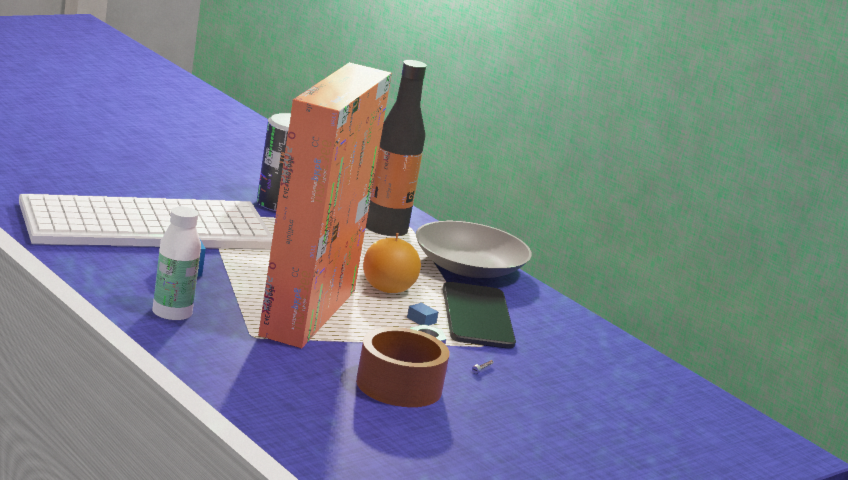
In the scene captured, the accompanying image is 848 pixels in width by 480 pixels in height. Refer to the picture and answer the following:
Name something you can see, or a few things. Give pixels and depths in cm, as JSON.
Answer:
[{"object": "phone", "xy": [478, 315], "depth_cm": 191.7}, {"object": "bottle", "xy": [399, 157], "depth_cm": 208.9}]

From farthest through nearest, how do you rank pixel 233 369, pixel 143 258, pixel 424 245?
pixel 424 245 → pixel 143 258 → pixel 233 369

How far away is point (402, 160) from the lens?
2090 millimetres

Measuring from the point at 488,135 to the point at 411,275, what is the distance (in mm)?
594

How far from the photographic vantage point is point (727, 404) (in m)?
1.83

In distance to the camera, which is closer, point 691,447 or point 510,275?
point 691,447

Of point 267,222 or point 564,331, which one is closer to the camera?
point 564,331

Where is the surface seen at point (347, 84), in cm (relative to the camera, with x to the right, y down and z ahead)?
(-8.4, -17.1, 176.4)

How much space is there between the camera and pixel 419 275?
2.02 meters

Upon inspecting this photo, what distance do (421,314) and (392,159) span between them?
28.9 cm

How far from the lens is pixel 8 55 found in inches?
101.56

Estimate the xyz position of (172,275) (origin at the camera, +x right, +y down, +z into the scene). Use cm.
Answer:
(-27.7, 3.9, 176.4)

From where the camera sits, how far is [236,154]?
2.33m

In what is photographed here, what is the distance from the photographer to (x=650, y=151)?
222.6cm

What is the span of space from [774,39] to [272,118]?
659 millimetres

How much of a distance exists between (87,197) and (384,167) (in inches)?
15.09

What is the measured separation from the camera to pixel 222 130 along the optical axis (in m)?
2.42

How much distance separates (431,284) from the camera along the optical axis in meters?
2.00
